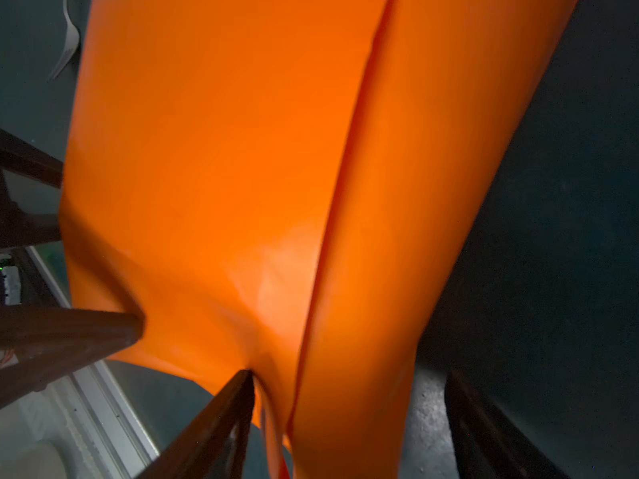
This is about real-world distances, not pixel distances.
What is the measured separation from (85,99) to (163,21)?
47mm

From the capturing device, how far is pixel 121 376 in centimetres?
23.4

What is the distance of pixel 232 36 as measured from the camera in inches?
2.77

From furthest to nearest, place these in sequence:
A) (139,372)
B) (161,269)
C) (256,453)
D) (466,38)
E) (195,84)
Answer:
(139,372) → (256,453) → (161,269) → (195,84) → (466,38)

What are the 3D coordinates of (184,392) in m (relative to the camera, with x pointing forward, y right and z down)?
(0.199, -0.092, 0.099)

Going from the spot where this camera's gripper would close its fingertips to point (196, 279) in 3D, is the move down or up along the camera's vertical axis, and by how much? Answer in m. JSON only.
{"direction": "up", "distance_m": 0.035}

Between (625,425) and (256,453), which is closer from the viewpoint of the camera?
(625,425)

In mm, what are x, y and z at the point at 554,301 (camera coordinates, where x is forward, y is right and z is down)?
(97, 92, 23)

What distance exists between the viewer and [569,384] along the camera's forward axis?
0.095 metres

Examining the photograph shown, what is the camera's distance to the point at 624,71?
8.4 cm

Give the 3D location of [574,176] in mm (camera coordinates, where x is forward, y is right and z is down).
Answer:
(92, 98, -23)

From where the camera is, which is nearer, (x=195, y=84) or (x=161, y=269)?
(x=195, y=84)

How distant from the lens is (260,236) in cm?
7.5

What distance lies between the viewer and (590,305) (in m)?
0.091

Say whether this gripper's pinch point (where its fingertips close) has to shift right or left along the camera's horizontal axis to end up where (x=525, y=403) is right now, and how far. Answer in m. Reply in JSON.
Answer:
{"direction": "right", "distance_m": 0.074}

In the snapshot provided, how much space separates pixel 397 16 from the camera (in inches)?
1.97

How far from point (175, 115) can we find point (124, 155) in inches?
1.13

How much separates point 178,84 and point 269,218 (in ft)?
0.164

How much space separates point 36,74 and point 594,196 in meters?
0.460

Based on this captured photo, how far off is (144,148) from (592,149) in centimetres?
16.0

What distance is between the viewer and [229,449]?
0.066 meters

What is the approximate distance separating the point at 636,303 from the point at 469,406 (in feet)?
0.240

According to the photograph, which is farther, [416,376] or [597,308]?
[416,376]

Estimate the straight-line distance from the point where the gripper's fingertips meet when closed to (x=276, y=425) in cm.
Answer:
2.5

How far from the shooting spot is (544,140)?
9.7 centimetres

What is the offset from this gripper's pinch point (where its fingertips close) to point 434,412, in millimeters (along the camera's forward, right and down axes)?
(24, 43, 26)

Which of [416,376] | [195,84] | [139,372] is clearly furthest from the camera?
[139,372]
